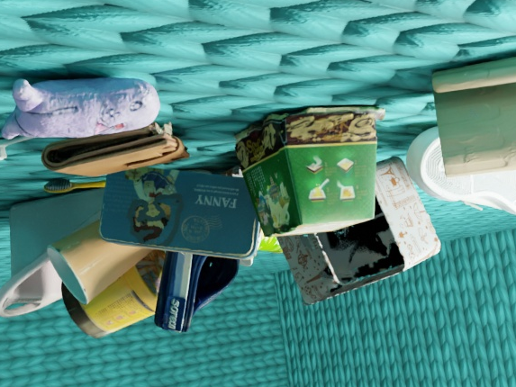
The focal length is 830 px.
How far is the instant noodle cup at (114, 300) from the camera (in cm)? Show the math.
Endpoints: (62, 300), (164, 259)
Actual span ≈ 13.8 cm
Span in the image = √((164 − 62)² + (300 − 259)²) = 110 px
Distance = focal length × actual span ÷ span in the image = 830 × 13.8 ÷ 110 = 104.1 cm
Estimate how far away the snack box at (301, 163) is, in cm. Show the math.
Endpoints: (235, 155), (376, 155)
Actual span ≈ 13.4 cm
Span in the image = 376 − 235 = 141 px
Distance = focal length × actual span ÷ span in the image = 830 × 13.4 ÷ 141 = 78.9 cm
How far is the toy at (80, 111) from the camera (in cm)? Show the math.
Endpoints: (12, 112), (160, 108)
Actual span ≈ 10.1 cm
Span in the image = √((160 − 12)² + (112 − 108)²) = 148 px
Distance = focal length × actual span ÷ span in the image = 830 × 10.1 ÷ 148 = 56.6 cm
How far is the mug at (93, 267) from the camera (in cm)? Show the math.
Endpoints: (82, 303), (149, 248)
Actual span ≈ 9.9 cm
Span in the image = √((149 − 82)² + (303 − 248)²) = 87 px
Distance = focal length × actual span ÷ span in the image = 830 × 9.9 ÷ 87 = 94.4 cm
